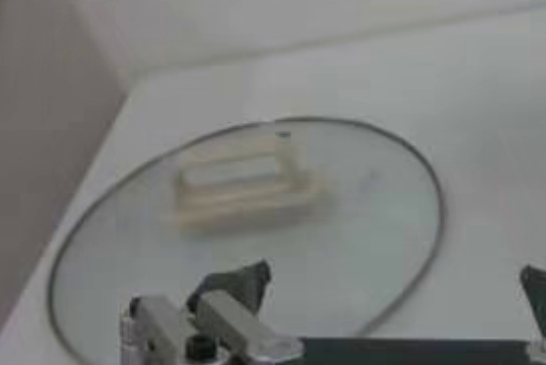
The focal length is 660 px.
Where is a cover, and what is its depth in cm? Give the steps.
Location: (252, 226)
Opposite edges: (51, 278), (442, 200)
Size in pixels = sqrt((442 - 51)^2 + (278 - 200)^2) = 399 px
True size: about 28.0 cm
Depth = focal length * true size / size in pixels = 660 * 28.0 / 399 = 46.3 cm
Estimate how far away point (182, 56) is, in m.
0.733
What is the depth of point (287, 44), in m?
0.732
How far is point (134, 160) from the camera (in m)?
0.578
